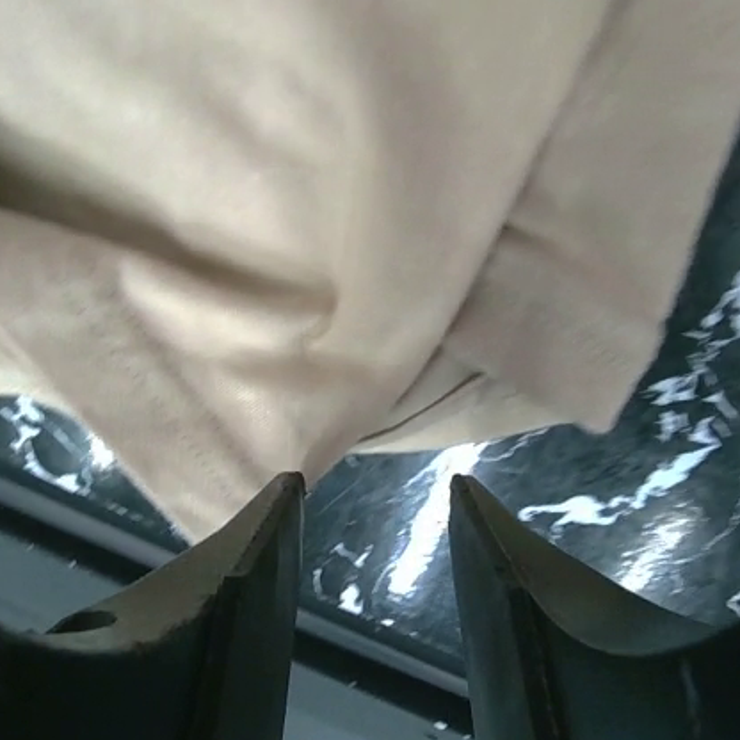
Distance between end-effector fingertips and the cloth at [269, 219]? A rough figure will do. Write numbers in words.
six centimetres
